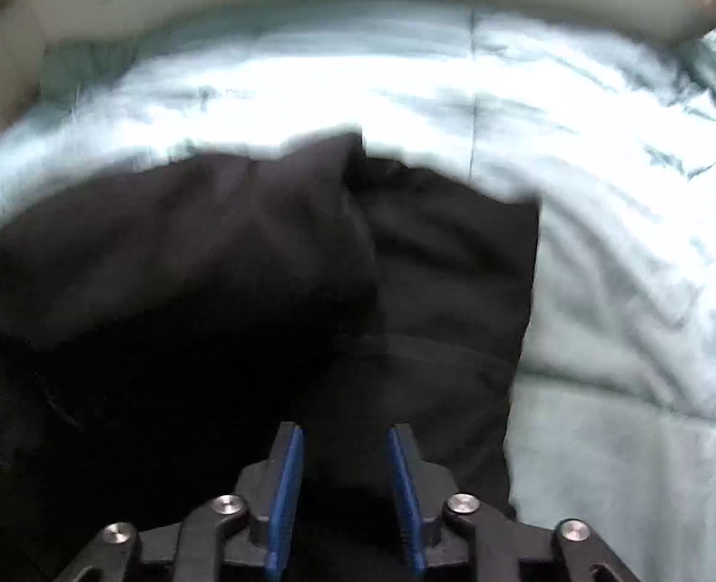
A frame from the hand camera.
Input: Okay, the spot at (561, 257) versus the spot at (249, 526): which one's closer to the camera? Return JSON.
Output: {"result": "spot at (249, 526)"}
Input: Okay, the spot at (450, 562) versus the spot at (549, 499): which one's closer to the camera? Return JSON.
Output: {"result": "spot at (450, 562)"}
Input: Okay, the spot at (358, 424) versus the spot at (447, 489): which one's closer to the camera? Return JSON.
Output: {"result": "spot at (447, 489)"}
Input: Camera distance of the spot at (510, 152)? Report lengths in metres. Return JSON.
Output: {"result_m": 0.351}
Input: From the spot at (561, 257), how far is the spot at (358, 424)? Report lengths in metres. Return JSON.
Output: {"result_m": 0.219}
